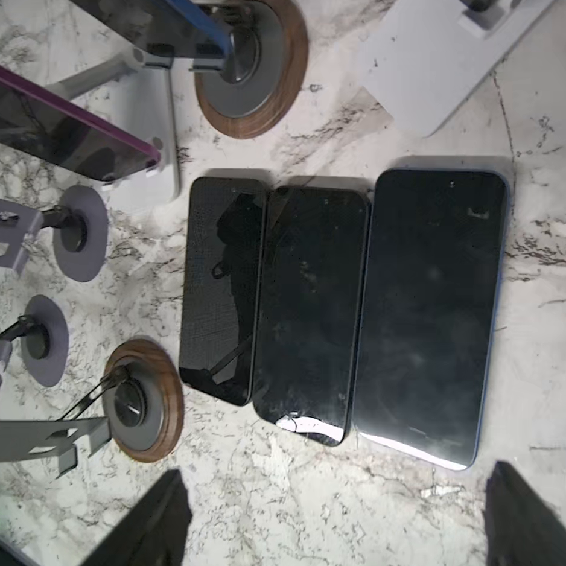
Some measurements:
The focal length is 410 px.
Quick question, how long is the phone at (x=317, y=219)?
Roughly 5.7 in.
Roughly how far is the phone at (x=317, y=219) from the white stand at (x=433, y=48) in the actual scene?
Roughly 4.3 in.
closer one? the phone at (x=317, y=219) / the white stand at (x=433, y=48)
The white stand.
